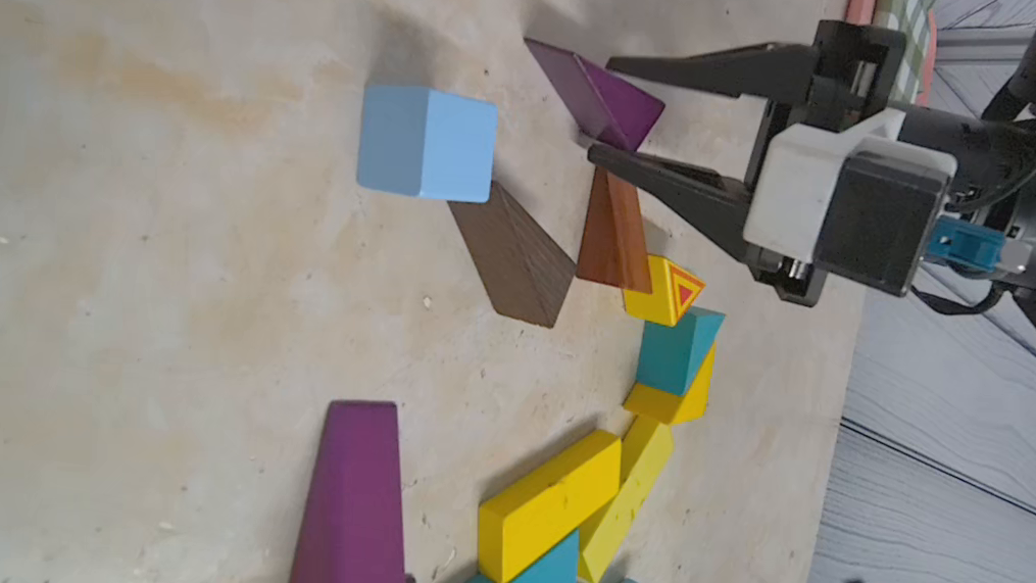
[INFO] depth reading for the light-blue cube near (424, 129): 0.198 m.
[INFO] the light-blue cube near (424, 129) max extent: 0.042 m.
